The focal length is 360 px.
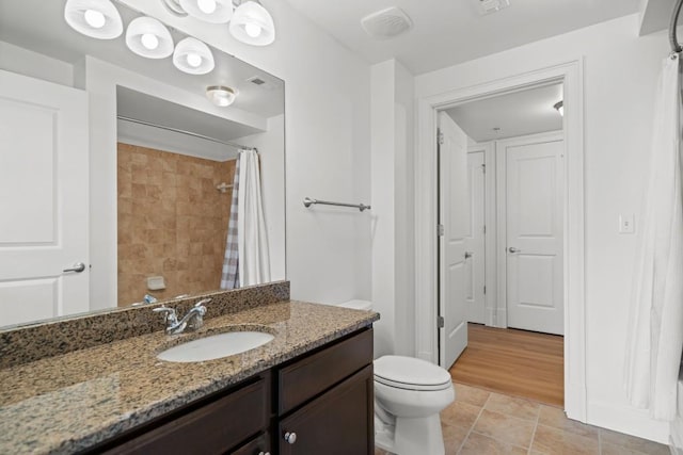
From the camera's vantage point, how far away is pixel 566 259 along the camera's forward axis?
82.7 inches

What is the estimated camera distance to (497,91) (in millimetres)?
2355

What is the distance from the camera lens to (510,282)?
4004mm

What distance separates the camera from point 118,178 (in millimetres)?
1146

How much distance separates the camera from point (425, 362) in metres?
1.87

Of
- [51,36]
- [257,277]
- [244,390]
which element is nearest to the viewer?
[244,390]

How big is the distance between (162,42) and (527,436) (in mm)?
2482

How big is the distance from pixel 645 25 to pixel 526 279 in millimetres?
2692

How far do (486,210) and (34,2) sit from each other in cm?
406

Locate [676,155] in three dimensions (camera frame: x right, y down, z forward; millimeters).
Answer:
(1358, -295, 1450)

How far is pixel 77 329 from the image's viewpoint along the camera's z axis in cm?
100

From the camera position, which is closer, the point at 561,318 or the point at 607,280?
the point at 607,280

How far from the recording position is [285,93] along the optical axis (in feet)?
5.88

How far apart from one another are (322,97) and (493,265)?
301cm

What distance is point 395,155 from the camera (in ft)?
7.89

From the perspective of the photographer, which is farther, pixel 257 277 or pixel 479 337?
pixel 479 337

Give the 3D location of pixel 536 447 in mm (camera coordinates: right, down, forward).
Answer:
(978, 1104, 1794)

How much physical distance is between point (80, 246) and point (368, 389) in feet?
3.52

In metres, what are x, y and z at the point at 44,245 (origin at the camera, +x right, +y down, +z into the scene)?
(-0.82, 0.05, 0.99)

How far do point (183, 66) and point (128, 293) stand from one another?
86 cm

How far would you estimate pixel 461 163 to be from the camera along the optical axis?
3150mm

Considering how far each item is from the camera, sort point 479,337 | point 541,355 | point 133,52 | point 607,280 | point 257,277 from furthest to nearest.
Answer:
point 479,337 → point 541,355 → point 607,280 → point 257,277 → point 133,52

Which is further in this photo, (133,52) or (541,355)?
(541,355)
